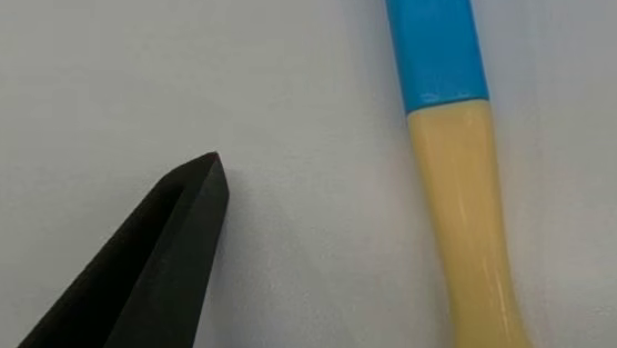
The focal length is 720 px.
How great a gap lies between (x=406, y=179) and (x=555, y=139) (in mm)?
28

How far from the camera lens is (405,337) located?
0.390 feet

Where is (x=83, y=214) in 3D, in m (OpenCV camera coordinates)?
(-0.038, 0.007, 0.134)

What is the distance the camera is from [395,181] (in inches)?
4.98

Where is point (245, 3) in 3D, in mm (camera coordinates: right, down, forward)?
(-11, -32, 141)

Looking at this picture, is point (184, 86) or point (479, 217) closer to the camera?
point (479, 217)

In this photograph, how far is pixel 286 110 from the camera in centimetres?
13.4

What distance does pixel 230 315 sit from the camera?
0.125 meters

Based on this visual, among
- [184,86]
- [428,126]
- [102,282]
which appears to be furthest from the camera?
[184,86]

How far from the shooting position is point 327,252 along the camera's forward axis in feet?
0.411

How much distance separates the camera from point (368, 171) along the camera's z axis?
0.420ft

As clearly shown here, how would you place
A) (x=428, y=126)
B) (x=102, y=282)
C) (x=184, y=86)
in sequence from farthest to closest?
(x=184, y=86) > (x=428, y=126) > (x=102, y=282)

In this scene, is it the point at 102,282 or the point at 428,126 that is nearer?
the point at 102,282

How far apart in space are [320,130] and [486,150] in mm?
32

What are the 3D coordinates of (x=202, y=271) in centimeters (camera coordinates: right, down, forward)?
(-1.5, 1.5, 11.0)

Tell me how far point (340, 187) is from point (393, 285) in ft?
0.065

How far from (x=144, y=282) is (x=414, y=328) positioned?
48 millimetres

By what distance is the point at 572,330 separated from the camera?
4.52 inches

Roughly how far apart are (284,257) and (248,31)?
43 mm

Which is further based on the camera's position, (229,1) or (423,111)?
(229,1)

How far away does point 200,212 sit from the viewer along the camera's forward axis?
0.110m

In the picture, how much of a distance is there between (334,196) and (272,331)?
25mm

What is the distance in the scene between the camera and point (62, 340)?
8.7 centimetres
